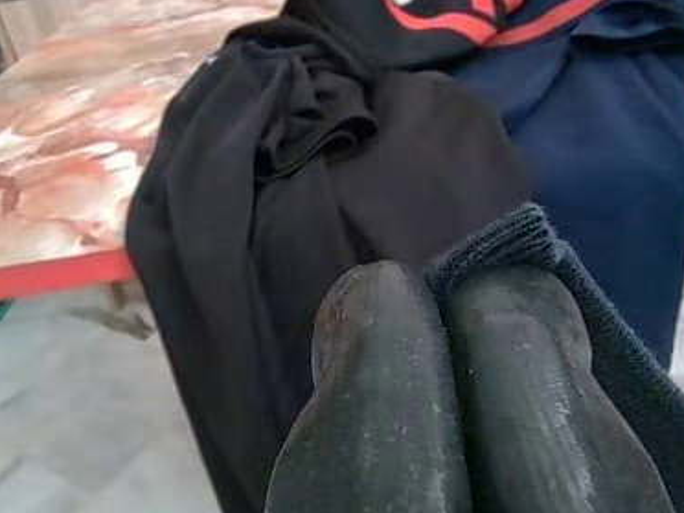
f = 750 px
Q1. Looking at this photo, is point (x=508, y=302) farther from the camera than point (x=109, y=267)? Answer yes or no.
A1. No

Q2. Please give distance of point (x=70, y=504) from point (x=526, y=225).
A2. Looks like 126.0 centimetres.

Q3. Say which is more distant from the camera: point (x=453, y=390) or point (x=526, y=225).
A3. Farther: point (x=526, y=225)

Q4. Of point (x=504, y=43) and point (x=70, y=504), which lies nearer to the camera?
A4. Point (x=504, y=43) is nearer.

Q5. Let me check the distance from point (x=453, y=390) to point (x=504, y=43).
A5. About 43.9 centimetres, straight-line.

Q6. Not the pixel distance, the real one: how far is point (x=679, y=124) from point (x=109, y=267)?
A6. 28.5 centimetres

